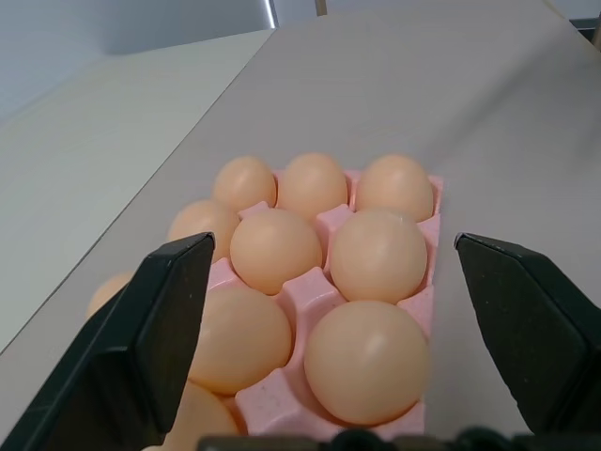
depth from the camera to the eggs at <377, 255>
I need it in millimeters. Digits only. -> 134
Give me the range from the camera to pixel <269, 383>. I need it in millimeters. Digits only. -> 117
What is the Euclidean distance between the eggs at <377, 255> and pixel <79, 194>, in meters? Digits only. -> 0.289
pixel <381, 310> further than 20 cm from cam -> No
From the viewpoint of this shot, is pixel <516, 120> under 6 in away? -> No
